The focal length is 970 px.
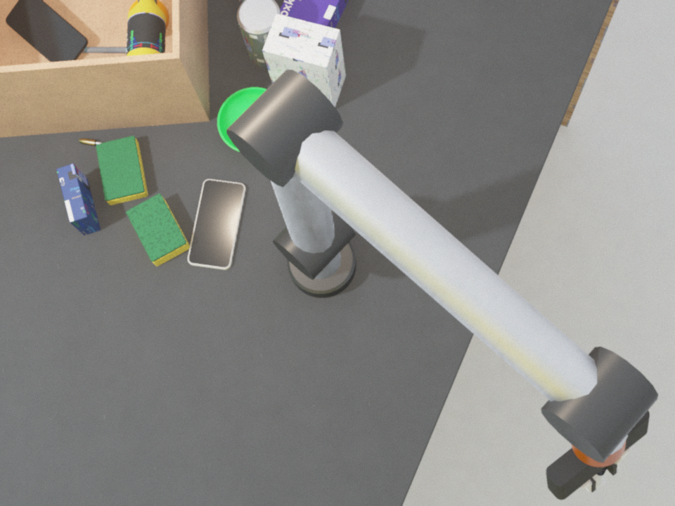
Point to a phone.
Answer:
(216, 224)

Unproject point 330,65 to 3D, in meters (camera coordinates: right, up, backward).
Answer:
(-0.010, 0.277, -1.430)

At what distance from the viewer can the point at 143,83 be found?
4.662 ft

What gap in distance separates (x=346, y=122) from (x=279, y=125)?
0.64 meters

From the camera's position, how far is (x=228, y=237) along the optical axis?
4.920ft

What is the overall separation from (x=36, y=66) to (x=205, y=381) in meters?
0.52

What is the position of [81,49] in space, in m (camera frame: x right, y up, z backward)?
(-0.419, 0.333, -1.587)

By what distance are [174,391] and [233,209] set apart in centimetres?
29.2

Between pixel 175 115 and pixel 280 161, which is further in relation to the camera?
pixel 175 115

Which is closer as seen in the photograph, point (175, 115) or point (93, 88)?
point (93, 88)

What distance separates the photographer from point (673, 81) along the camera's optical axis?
2373 millimetres

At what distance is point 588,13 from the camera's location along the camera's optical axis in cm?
157.1

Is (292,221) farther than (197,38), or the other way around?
(197,38)

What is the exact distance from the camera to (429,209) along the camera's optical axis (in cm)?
149.9

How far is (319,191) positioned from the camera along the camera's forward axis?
942 millimetres

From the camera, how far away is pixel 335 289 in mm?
1441

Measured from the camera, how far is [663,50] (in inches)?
94.40

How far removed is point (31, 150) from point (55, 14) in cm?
22.9

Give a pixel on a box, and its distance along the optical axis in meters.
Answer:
(306, 53), 1.415 meters
